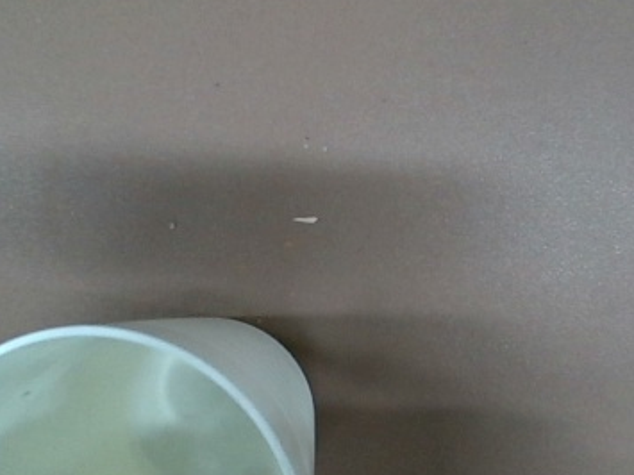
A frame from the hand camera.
Estimate depth: the spot at pixel <40, 247>. 0.209 metres.
Find which of the spot at pixel <200, 354> and the spot at pixel <147, 79> lies farther from the camera. The spot at pixel <147, 79>.
what is distance between the spot at pixel <565, 231> and the spot at pixel <200, 354> 0.112 metres.
Report the point-to-point distance between the spot at pixel <318, 170> and the spot at pixel <372, 306>. 0.041 metres.
So how far away from us is the spot at pixel <318, 170> in this picture? 0.197 metres.
